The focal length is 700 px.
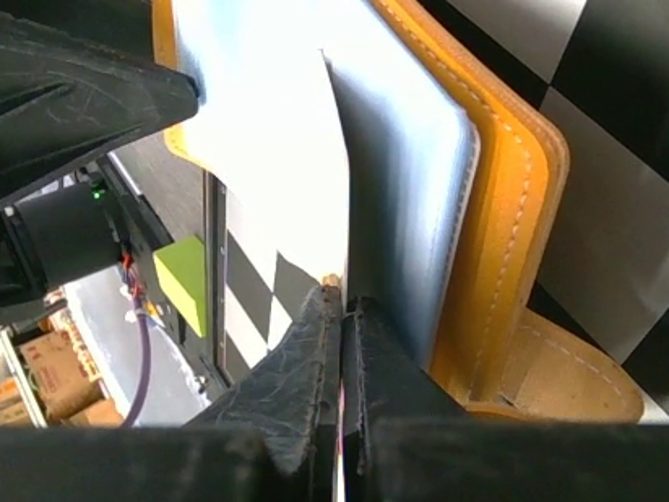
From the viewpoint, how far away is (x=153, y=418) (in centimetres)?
59.6

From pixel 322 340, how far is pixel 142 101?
123 mm

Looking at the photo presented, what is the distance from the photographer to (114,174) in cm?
47.9

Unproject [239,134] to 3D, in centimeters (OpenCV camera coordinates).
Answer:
(-2.7, -3.3, 19.7)

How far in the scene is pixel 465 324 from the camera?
11.7cm

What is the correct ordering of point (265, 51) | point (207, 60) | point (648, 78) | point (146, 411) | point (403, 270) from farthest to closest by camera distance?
1. point (146, 411)
2. point (207, 60)
3. point (265, 51)
4. point (403, 270)
5. point (648, 78)

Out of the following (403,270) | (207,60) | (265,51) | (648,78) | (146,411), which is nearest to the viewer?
(648,78)

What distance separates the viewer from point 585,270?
12.0cm

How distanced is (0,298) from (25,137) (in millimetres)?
260

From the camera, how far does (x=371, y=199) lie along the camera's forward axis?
0.429 ft

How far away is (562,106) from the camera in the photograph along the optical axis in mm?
110

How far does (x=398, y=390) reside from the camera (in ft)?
0.296

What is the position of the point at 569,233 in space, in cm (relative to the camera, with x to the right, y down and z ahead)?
(4.0, -0.3, 11.9)

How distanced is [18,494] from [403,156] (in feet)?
0.303

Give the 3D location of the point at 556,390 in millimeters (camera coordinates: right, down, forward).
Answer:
(39, 24, 121)

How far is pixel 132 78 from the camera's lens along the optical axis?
0.199m

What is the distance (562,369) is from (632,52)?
5.5cm

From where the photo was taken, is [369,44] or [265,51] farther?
[265,51]

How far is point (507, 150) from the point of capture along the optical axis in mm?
101

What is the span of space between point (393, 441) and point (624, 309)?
9.1 cm

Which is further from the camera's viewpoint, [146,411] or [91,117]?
[146,411]

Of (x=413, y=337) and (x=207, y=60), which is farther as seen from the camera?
(x=207, y=60)

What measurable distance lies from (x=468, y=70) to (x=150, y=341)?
18.97 inches
